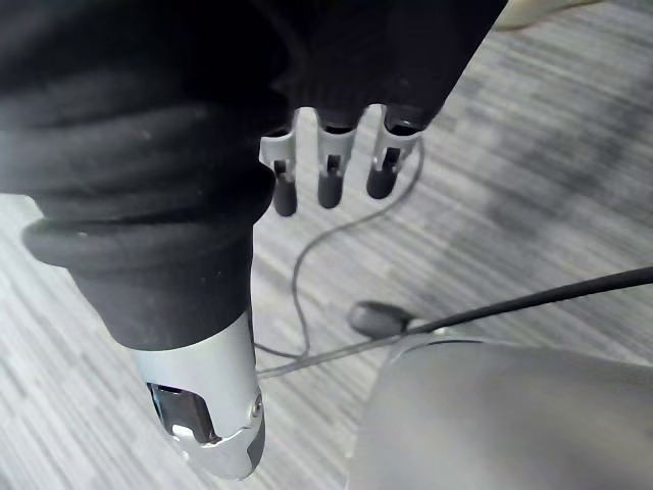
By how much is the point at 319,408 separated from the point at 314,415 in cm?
1.8

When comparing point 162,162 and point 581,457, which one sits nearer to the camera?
point 162,162

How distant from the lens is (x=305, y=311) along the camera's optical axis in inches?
25.85

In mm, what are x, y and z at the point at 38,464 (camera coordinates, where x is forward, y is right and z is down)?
(831, -766, 572)

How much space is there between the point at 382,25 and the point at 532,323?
62.2 centimetres

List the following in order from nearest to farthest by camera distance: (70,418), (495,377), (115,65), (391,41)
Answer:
1. (115,65)
2. (391,41)
3. (495,377)
4. (70,418)

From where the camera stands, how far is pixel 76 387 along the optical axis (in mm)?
827

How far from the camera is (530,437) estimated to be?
12.7 centimetres

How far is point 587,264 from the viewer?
53.0 cm

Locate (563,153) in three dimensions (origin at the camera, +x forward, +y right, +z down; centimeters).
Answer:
(56.0, 44.6, -18.7)

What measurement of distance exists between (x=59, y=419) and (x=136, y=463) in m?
0.29

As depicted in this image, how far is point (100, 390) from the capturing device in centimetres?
79.8

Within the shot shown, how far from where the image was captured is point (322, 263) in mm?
660

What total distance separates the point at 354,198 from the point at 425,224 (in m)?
0.15

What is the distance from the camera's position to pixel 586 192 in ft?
1.78

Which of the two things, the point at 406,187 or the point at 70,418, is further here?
the point at 70,418

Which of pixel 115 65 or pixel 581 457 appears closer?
pixel 115 65

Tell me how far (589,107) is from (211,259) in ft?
2.51

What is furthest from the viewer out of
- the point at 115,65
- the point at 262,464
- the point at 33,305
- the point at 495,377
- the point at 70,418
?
the point at 33,305

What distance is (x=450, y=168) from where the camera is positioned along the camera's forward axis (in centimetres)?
61.8

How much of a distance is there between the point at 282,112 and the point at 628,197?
71.2 cm

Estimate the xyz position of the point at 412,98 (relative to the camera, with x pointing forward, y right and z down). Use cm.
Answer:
(8.8, 2.7, -4.5)

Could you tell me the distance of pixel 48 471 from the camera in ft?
2.67
